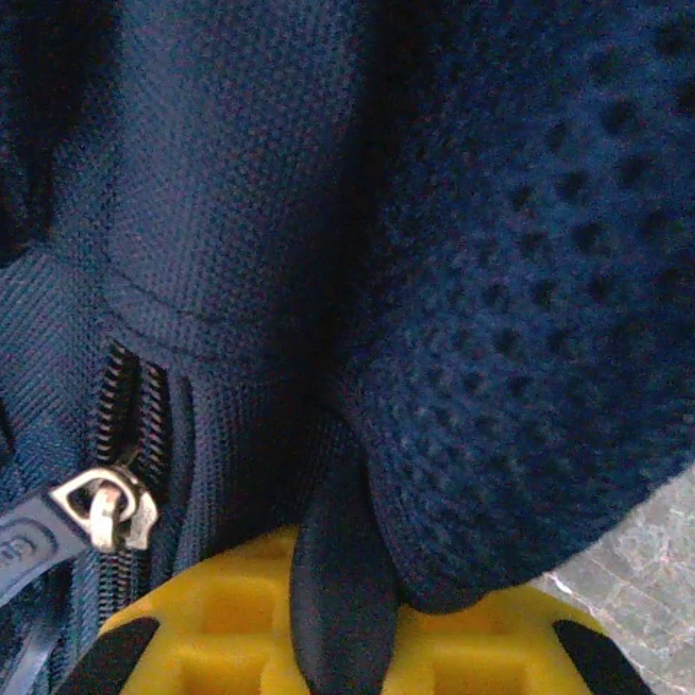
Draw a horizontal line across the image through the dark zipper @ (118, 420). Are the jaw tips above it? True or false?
False.
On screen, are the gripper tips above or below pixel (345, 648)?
Above.
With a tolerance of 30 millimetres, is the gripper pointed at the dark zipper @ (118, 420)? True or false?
False.
